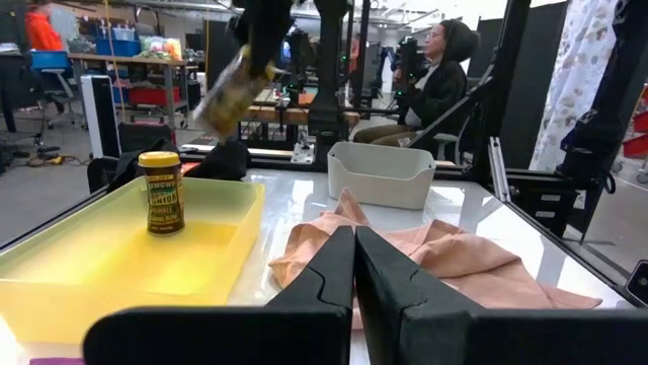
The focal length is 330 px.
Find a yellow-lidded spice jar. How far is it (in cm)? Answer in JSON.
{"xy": [158, 162], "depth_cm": 42.1}
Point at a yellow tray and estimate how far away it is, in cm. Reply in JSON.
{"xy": [93, 268], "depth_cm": 37.5}
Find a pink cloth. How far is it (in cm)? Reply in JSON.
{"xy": [476, 267], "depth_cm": 41.1}
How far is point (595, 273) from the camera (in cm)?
43.4
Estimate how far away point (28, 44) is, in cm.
330.6
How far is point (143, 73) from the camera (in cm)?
393.8
